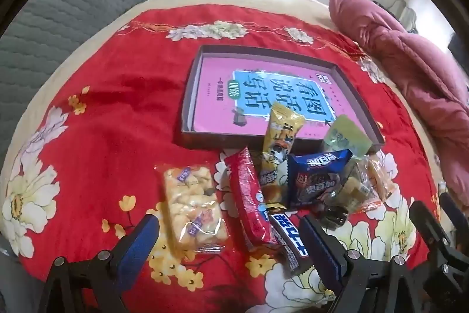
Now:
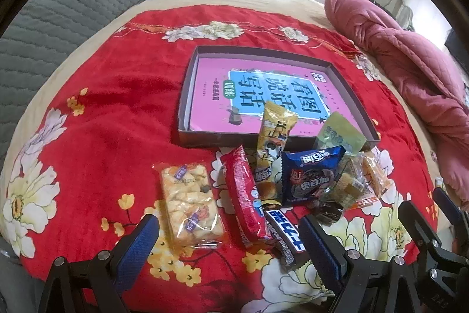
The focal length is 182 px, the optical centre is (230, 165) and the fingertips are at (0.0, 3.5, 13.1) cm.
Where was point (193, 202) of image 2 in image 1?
[196, 205]
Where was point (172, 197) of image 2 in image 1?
[174, 200]
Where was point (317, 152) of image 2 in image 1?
[323, 155]
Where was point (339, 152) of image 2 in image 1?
[345, 156]
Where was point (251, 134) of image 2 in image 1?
[257, 136]
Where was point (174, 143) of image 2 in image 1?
[177, 144]
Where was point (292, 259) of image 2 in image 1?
[296, 264]
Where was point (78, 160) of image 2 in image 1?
[79, 159]
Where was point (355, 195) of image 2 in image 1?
[360, 199]
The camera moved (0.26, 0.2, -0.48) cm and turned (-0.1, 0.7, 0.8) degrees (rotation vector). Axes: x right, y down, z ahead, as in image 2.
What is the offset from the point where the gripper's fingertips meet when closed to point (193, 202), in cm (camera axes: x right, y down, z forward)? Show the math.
Match in image 1: (196, 205)
Lens distortion: small
Without the rotation = (196, 205) rotated by (0.1, -0.7, -0.8) degrees = (194, 205)
Parallax in y = 205 − 202 = 3 px, too small to triangulate
Estimated depth ≈ 16.1 cm
Right of the camera = (x − centre x) × depth ÷ focal length = (193 − 230) × 16.1 ÷ 182 = -3.3 cm
Down from the camera = (y − centre y) × depth ÷ focal length = (202 − 165) × 16.1 ÷ 182 = 3.3 cm
From the fingertips = (right, down, depth) − fingertips = (-3.3, 3.3, 16.1) − (0.0, 3.5, 13.1) = (-3.3, -0.2, 3.0) cm
Is that point where the fingertips would close? no
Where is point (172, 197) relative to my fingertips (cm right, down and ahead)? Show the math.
Match in image 1: (174, 200)
Lens distortion: small
Without the rotation = (174, 200) rotated by (0.1, -0.7, -0.8) degrees = (172, 201)
Parallax in y = 201 − 197 = 4 px, too small to triangulate
Estimated depth ≈ 15.8 cm
Right of the camera ≈ -5.3 cm
Down from the camera ≈ 2.9 cm
From the fingertips = (right, down, depth) − fingertips = (-5.3, 2.9, 15.8) − (0.0, 3.5, 13.1) = (-5.3, -0.6, 2.7) cm
Is that point where the fingertips would close? no
